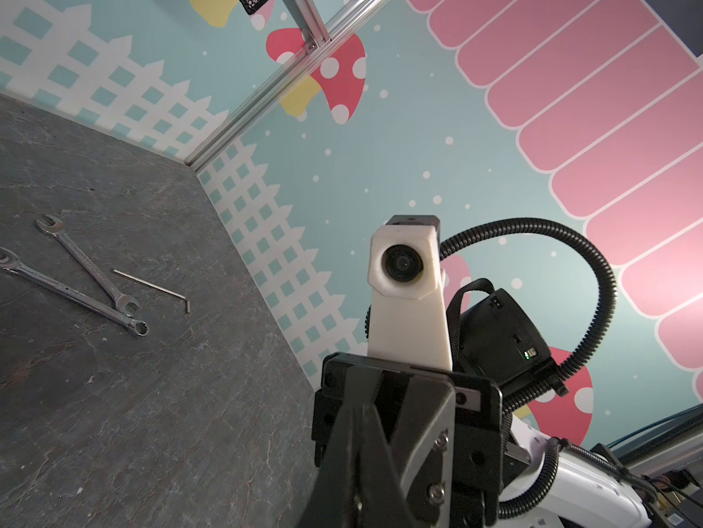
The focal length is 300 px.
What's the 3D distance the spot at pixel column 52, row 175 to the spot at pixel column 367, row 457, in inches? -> 21.6 inches.
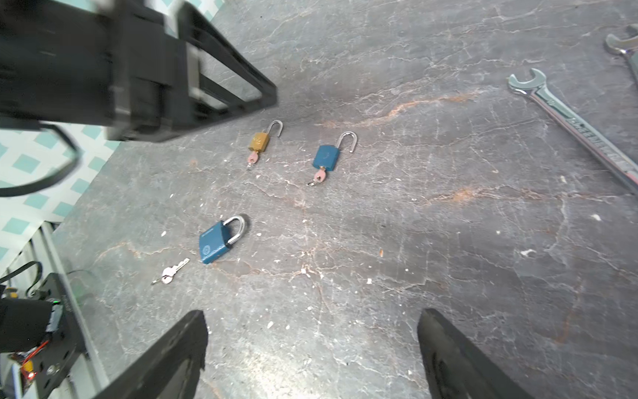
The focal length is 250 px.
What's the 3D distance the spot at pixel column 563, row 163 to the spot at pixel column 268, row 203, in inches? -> 10.5 inches.
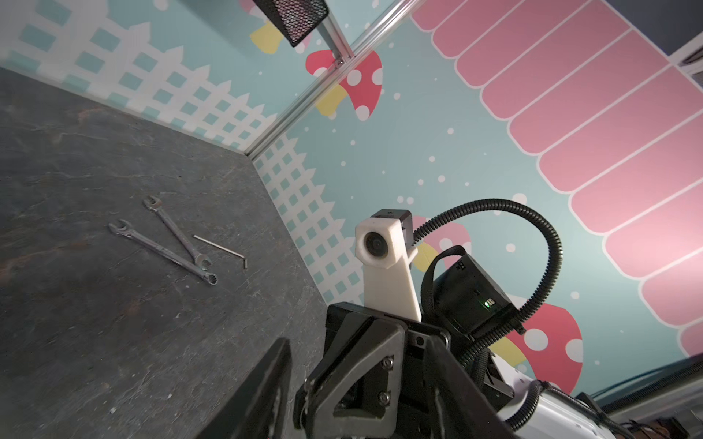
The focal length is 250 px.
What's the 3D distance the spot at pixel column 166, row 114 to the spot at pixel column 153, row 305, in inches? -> 17.7 inches.
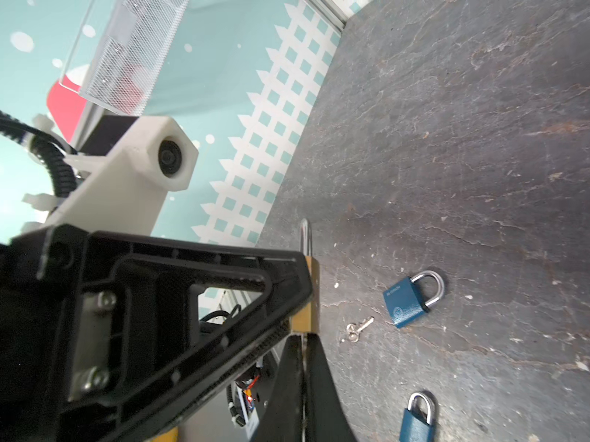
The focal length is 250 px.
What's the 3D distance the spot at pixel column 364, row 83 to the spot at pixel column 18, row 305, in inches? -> 20.6 inches.
